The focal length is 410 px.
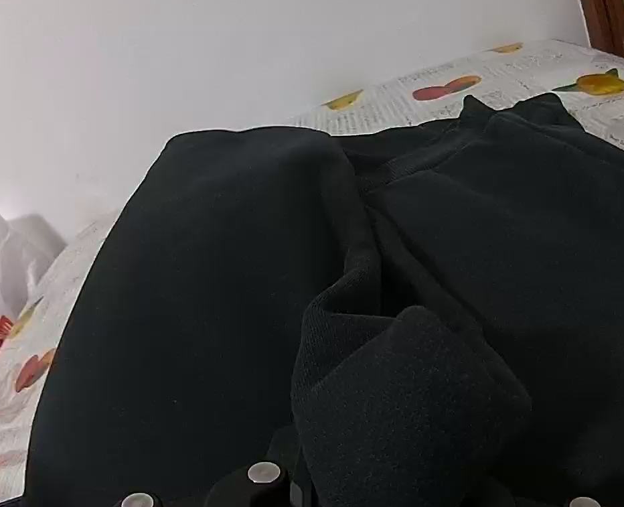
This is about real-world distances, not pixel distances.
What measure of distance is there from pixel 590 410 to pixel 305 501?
0.300 ft

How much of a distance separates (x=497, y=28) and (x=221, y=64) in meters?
0.41

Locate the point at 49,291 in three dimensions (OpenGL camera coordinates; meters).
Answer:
(-0.388, -0.045, -0.519)

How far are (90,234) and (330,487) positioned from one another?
0.69 meters

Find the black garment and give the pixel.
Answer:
[555,302]

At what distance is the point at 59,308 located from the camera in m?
0.44

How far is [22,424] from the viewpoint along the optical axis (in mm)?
278

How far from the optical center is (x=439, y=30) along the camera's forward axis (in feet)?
1.68

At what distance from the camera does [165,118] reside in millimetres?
597

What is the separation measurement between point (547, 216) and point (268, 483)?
5.99 inches

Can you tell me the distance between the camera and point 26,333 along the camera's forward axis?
1.449 ft

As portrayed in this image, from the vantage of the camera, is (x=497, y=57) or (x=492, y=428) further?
(x=497, y=57)

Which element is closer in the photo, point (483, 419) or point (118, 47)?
point (483, 419)

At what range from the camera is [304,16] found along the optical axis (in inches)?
20.20

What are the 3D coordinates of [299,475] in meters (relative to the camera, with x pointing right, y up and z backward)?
(-0.004, -0.046, -0.078)

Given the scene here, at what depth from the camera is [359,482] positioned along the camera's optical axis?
0.223 ft

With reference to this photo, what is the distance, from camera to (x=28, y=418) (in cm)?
28.0

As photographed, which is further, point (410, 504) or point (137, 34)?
point (137, 34)
